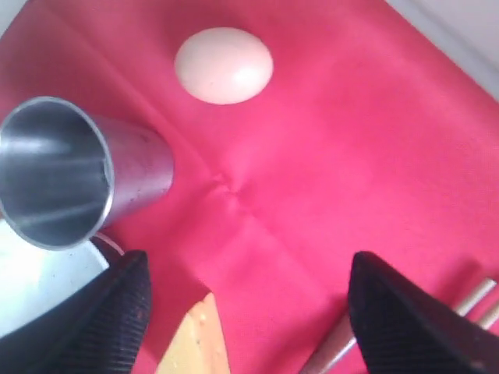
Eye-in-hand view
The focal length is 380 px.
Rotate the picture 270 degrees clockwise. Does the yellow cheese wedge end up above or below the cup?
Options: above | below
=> above
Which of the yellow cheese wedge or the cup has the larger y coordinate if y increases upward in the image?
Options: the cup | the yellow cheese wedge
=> the cup
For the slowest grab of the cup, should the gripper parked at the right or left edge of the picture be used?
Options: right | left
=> right
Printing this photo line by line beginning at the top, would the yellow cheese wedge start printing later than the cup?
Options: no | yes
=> yes
